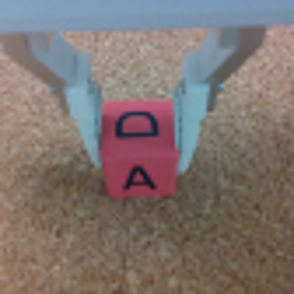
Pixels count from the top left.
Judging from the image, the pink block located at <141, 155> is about 2 inches long.
